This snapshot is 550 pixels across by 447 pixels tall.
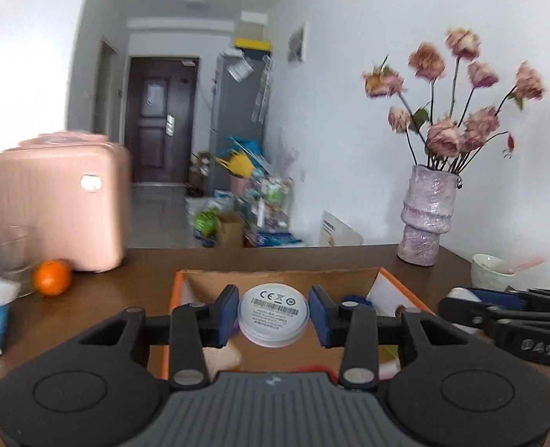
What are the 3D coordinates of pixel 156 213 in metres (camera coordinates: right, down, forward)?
(-1.351, -0.112, 3.136)

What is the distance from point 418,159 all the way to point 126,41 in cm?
433.3

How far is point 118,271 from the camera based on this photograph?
479 mm

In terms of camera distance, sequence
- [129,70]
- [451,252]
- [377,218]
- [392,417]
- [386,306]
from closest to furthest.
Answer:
[392,417] → [386,306] → [451,252] → [377,218] → [129,70]

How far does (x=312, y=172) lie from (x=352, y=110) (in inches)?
21.50

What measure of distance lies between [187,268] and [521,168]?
0.81 metres

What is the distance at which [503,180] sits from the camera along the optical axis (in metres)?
0.57

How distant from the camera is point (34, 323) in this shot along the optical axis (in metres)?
0.29

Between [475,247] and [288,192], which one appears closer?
[475,247]

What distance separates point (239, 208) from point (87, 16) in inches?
95.79

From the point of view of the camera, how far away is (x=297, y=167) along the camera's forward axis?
203.5 centimetres

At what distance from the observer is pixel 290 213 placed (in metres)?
2.15

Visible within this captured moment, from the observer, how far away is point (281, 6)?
238.1 cm

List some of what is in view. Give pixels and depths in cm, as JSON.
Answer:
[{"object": "white puck", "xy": [273, 317], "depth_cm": 13.0}, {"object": "tabletop", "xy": [152, 260], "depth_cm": 53.8}, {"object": "open box", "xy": [277, 274], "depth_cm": 41.7}]

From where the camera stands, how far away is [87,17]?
1.78 meters

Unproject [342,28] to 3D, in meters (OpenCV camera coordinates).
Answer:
(0.378, -1.095, 1.345)

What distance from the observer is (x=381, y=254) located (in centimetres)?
69.5

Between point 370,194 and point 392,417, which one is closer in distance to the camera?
point 392,417
